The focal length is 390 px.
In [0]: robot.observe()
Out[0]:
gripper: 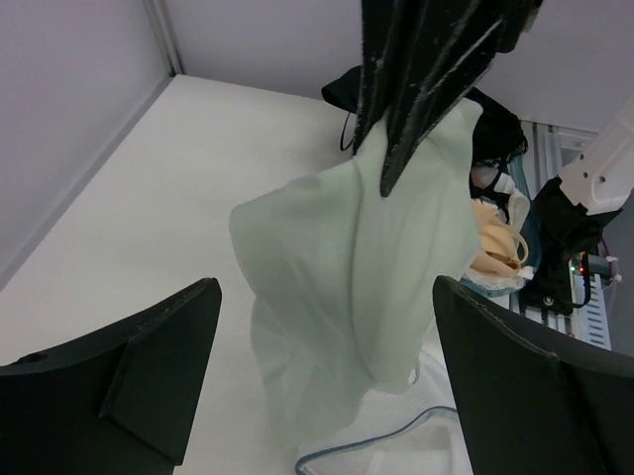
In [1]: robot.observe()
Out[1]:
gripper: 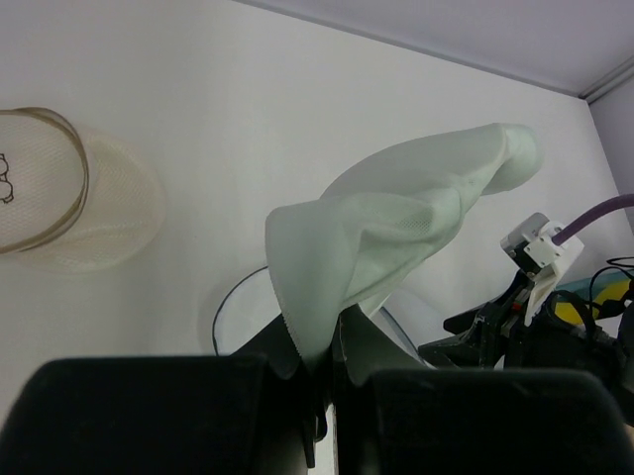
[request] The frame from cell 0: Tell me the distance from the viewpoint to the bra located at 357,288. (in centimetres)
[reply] The camera is 14.4cm from the bra located at 357,288.
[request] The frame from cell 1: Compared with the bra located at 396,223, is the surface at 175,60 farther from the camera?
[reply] Yep.
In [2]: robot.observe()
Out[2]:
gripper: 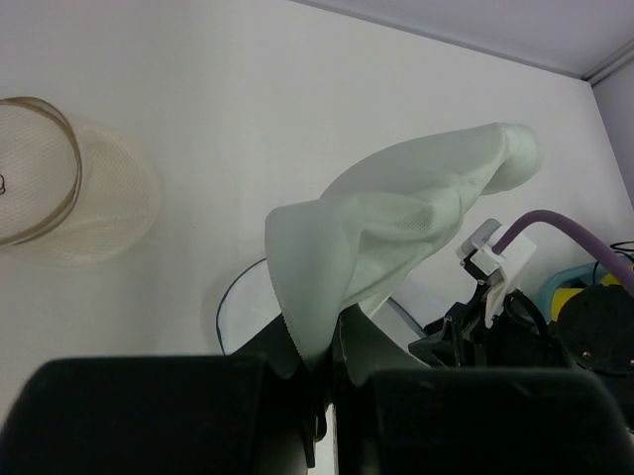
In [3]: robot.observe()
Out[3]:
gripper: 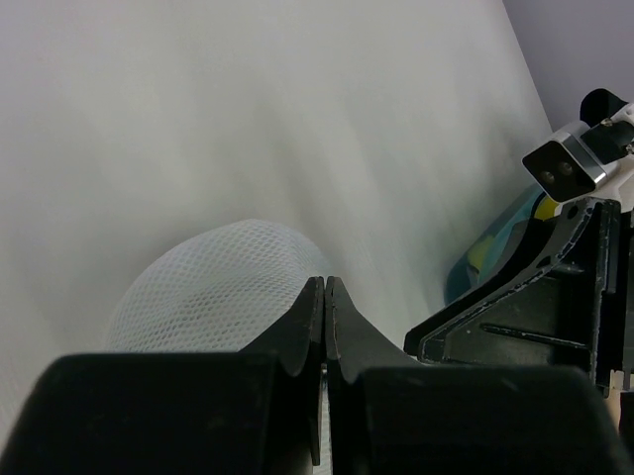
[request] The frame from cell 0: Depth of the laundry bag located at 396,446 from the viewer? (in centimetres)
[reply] It's 42.3cm away.
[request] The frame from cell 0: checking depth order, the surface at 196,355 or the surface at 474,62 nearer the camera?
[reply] The surface at 196,355.
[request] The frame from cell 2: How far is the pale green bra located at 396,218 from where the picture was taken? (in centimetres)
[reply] It's roughly 10.2cm from the lens.
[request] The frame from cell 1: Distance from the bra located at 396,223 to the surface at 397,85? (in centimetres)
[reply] Just about 62.8cm.
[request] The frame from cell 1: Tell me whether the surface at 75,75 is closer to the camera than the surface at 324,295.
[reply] Nope.
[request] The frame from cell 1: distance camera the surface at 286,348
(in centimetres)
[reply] Around 8.1cm.
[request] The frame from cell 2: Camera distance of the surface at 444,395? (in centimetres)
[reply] Looks like 3.2cm.
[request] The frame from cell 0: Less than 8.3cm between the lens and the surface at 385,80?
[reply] Nope.
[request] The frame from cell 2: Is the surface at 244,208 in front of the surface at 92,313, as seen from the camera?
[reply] Nope.
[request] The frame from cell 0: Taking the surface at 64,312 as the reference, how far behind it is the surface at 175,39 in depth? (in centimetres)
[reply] I'd say 28.6cm.
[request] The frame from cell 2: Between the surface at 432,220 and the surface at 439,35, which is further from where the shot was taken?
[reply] The surface at 439,35 is the more distant one.
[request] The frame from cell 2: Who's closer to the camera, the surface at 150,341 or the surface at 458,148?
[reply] Going with the surface at 458,148.
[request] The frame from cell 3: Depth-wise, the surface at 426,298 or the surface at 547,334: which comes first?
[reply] The surface at 547,334 is closest.
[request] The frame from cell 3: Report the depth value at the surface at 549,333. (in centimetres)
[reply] It's roughly 19.5cm from the lens.
